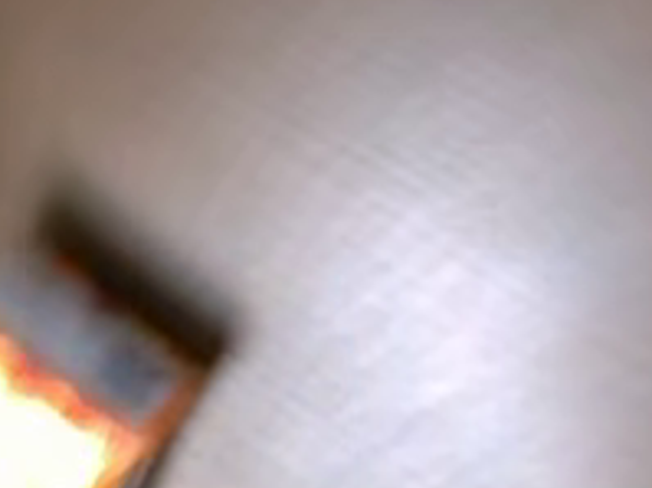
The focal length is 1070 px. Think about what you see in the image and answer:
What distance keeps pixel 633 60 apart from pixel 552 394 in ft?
0.200

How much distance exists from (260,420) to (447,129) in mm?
75

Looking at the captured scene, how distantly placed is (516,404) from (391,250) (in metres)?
0.036

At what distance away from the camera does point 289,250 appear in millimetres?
200

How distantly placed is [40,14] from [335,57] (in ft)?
0.205

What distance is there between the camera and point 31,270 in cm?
21.0

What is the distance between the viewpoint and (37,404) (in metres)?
0.195

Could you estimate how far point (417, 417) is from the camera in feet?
0.663

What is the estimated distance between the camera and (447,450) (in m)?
0.202

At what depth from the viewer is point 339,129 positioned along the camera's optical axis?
0.187m

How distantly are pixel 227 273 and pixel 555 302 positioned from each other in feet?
0.210

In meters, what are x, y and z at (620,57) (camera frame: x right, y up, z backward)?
(0.046, 0.029, -0.163)

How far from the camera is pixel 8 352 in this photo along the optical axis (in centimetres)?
19.5

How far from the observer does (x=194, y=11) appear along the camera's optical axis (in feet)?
0.627

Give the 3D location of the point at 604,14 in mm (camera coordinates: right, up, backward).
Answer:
(43, 35, -162)

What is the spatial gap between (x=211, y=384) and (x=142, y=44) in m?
0.071

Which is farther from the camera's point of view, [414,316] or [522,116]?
[414,316]

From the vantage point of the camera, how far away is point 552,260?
18.0 centimetres

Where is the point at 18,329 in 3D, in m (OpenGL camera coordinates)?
(-0.057, -0.016, -0.197)
